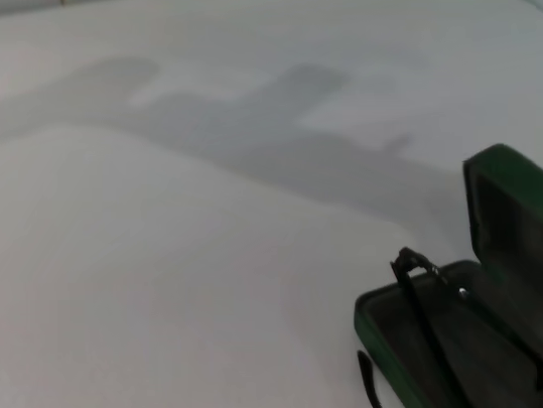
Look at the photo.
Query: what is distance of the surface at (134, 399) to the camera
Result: About 23.4cm.
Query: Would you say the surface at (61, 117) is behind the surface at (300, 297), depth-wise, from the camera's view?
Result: Yes.
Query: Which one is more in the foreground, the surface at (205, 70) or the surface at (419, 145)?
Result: The surface at (419, 145).
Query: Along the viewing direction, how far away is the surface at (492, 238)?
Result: About 24.1cm.
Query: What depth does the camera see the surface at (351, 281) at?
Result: About 27.7cm.
